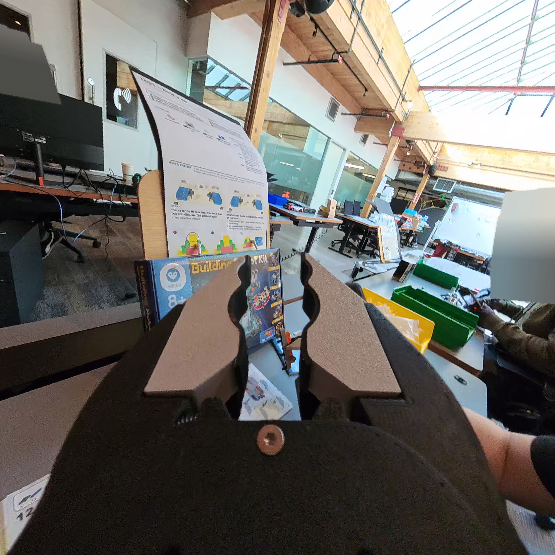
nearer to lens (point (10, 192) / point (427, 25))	point (10, 192)
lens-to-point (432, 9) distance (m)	4.0
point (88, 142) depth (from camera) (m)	1.2
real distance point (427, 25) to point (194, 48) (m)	4.3
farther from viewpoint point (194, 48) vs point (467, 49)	point (467, 49)
